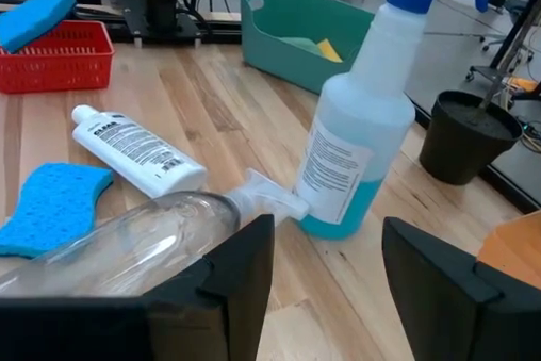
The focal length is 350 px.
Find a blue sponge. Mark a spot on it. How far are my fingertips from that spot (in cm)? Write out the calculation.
Where the fingertips would meet: at (329, 230), depth ≈ 10.9 cm
Blue sponge: at (51, 222), depth ≈ 30.1 cm
Ahead = object depth - fingertip depth = 30.1 - 10.9 = 19.2 cm
Right of the fingertips ≈ -22.5 cm
Down from the fingertips ≈ 2.6 cm
Distance = √(ahead² + right² + down²) = √(19.2² + (-22.5)² + 2.6²) = 29.7 cm
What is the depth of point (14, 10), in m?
0.443
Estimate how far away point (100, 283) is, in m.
0.241
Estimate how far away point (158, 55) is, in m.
0.611
